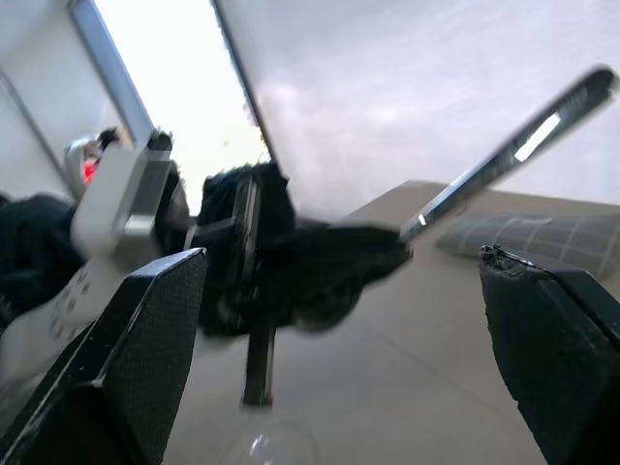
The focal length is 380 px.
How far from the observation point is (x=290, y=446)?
1.173 ft

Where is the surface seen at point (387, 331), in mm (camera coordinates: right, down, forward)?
(99, 121, 459)

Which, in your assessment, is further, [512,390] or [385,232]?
[385,232]

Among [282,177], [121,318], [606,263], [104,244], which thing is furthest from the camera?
[606,263]

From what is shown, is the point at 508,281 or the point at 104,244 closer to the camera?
the point at 508,281

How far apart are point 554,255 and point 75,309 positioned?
49.0cm

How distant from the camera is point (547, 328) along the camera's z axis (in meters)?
0.072

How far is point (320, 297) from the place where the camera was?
164 millimetres

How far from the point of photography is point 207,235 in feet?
0.537

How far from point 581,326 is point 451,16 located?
3.072 ft

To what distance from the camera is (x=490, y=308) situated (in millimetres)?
94

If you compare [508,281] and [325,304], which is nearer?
[508,281]

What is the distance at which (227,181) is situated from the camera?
0.189 meters

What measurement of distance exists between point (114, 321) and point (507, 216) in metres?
0.599

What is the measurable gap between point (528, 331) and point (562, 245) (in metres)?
0.461

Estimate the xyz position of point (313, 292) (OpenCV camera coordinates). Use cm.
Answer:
(0.3, 2.6, 16.2)

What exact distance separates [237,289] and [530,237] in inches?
17.84

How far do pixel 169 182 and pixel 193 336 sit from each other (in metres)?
0.080

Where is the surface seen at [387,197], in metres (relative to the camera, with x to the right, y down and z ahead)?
(0.180, -0.076, 0.839)

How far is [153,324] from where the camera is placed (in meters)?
0.072

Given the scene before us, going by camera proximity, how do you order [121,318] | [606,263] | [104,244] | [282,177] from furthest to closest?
[606,263], [282,177], [104,244], [121,318]

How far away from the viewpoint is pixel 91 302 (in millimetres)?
201

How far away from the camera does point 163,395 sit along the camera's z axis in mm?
74
